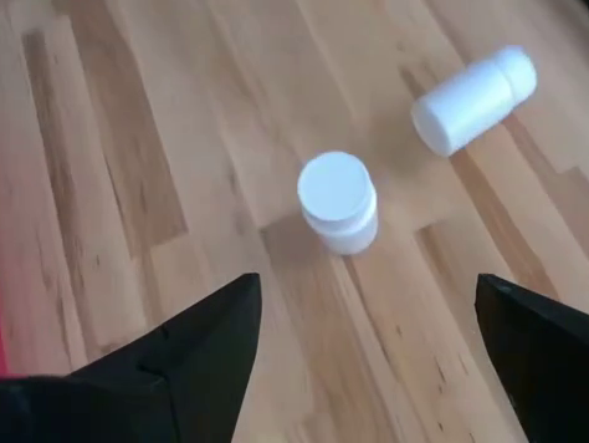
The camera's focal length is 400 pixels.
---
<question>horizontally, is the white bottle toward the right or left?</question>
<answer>right</answer>
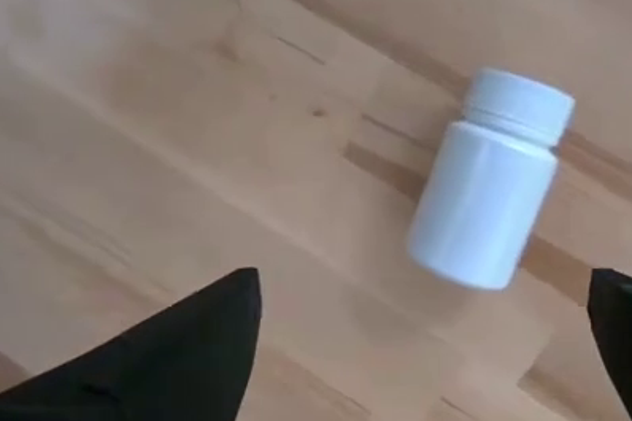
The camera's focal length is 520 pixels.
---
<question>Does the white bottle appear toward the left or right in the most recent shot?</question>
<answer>right</answer>
